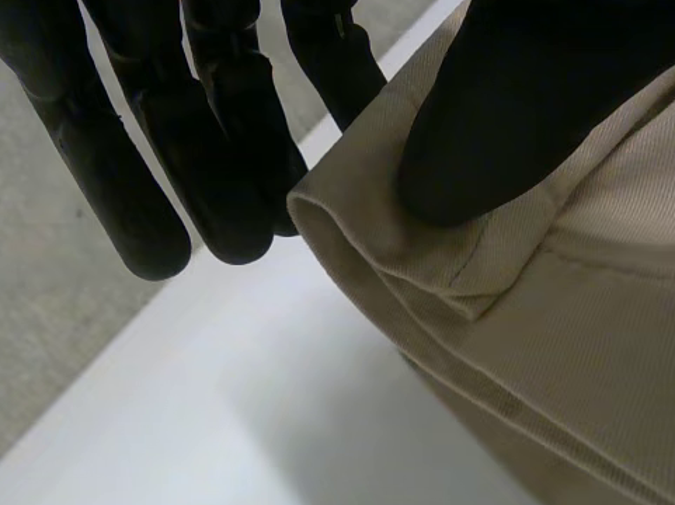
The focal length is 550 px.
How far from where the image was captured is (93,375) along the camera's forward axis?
17.75 inches

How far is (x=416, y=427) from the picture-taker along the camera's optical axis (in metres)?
0.170

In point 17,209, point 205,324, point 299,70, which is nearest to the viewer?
point 205,324

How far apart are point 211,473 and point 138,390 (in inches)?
5.91

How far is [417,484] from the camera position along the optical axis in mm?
153

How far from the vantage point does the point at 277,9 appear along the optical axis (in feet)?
1.750

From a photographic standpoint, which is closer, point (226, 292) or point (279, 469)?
point (279, 469)

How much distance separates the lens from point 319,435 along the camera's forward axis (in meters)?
0.197

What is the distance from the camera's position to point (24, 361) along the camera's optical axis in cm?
46.0

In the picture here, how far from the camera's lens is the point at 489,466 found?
145 millimetres

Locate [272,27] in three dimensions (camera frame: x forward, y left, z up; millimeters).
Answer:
(533, 63, 217)

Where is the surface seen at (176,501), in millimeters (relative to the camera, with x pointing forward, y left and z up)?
(226, 69, -106)

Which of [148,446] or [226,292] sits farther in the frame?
[226,292]

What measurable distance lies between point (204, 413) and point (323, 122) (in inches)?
14.19

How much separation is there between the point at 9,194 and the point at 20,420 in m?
0.199

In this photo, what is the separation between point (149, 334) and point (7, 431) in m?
0.173

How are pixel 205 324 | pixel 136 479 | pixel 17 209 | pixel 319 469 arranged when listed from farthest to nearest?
pixel 17 209 → pixel 205 324 → pixel 136 479 → pixel 319 469

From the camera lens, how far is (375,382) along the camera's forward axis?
0.199 m

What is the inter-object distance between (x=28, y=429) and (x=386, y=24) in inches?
20.81

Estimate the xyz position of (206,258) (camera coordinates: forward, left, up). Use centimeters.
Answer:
(47.2, 11.4, -0.6)

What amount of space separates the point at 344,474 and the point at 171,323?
26.5cm

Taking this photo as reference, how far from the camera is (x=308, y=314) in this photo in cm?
27.2

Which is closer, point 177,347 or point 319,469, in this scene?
point 319,469
